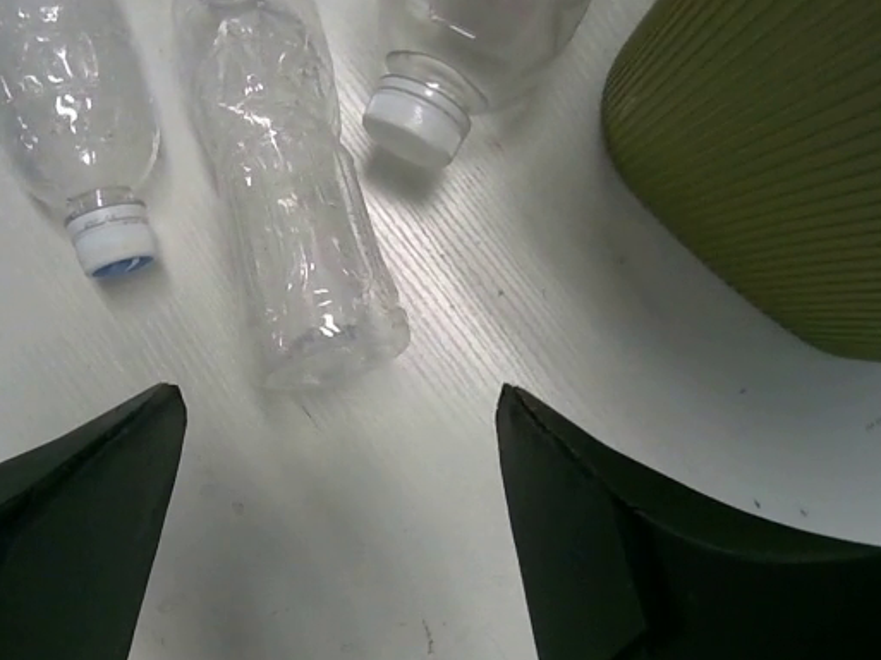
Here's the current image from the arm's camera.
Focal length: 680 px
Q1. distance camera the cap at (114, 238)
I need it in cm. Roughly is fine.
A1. 26 cm

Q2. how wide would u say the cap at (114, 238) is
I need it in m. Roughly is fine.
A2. 0.03 m

